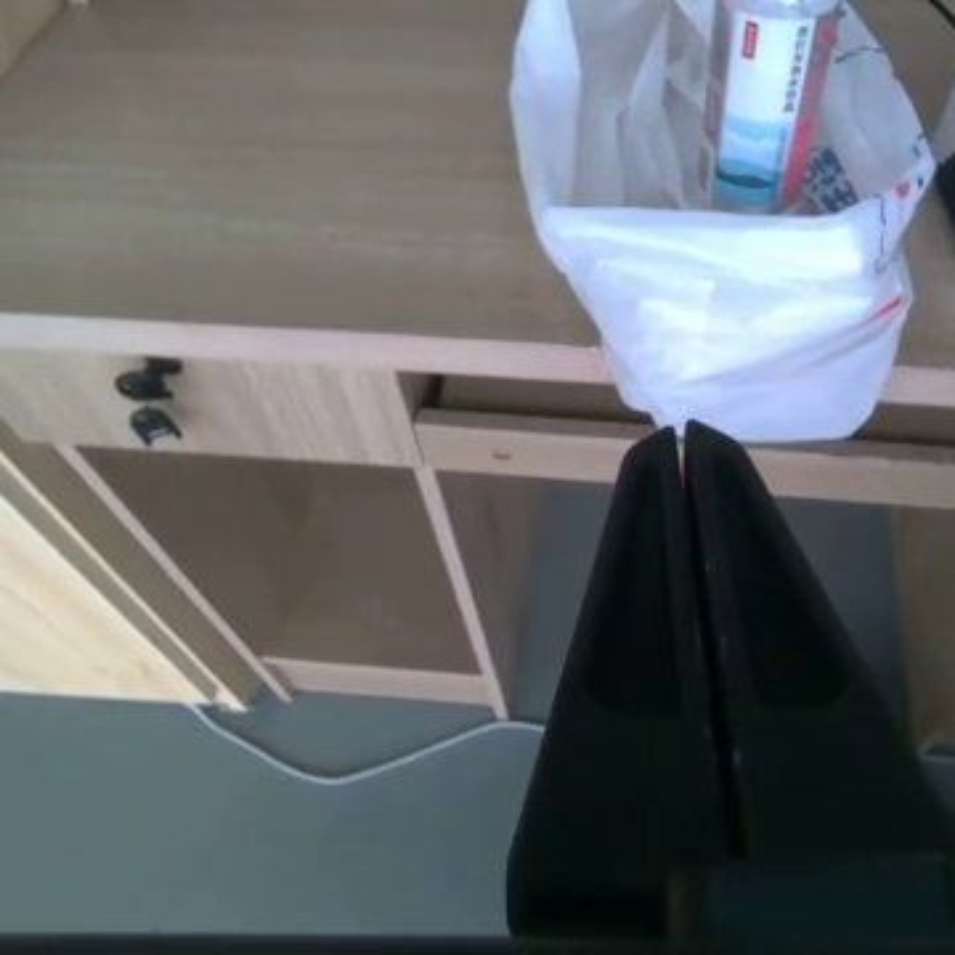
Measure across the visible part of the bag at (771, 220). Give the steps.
Physical span ≈ 16.2 cm
Edges: (534, 220), (908, 220)
Span in pixels = 908 − 534 = 374 px
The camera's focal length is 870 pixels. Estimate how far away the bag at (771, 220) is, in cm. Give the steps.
Depth = focal length × physical span / span in pixels = 870 × 16.2 / 374 = 37.7 cm
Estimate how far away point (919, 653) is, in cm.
99.0
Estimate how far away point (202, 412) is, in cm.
52.4
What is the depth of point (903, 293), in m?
0.39
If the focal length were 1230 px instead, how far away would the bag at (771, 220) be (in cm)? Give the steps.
Depth = focal length × physical span / span in pixels = 1230 × 16.2 / 374 = 53.3 cm
